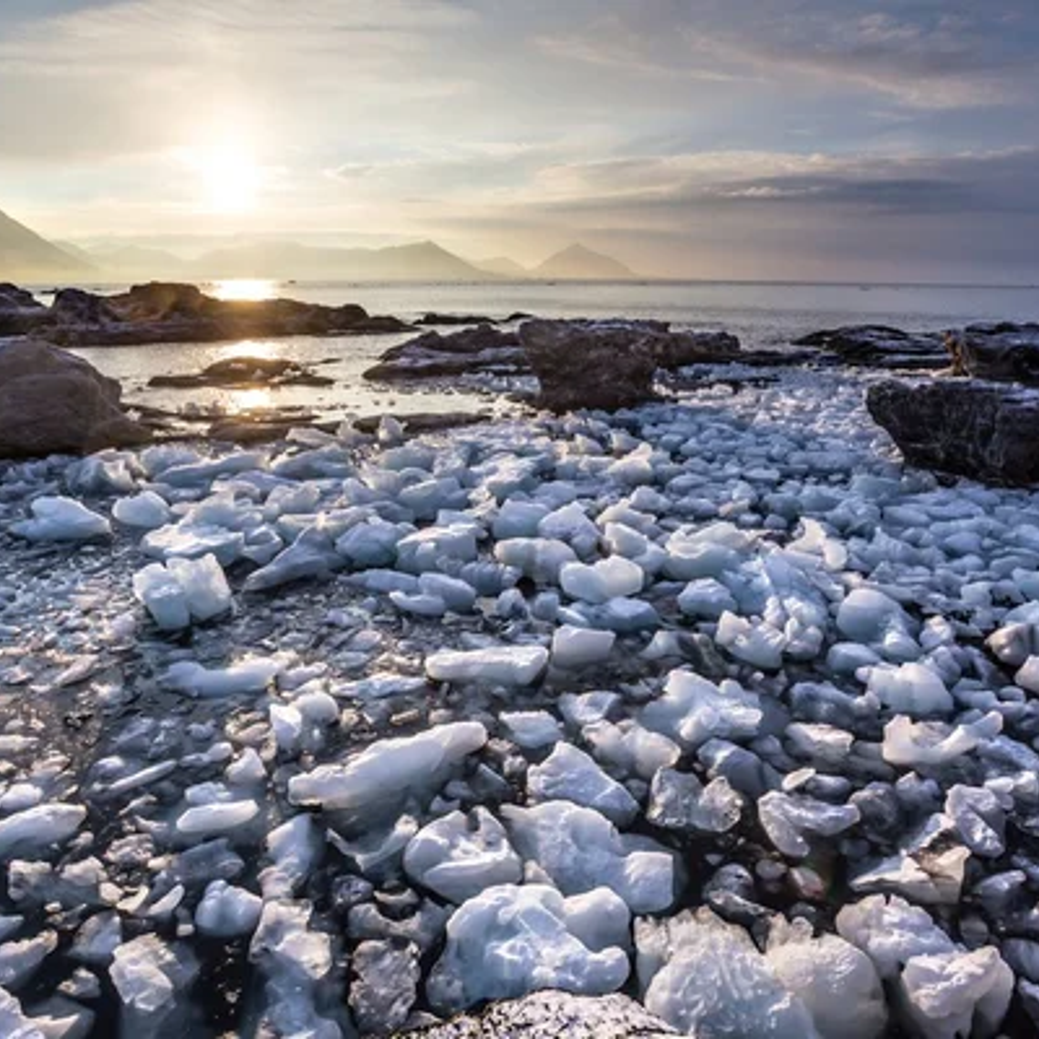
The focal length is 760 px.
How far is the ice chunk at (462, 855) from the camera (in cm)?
209.0
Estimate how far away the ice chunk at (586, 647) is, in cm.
325.0
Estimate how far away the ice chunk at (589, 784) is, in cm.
241.4
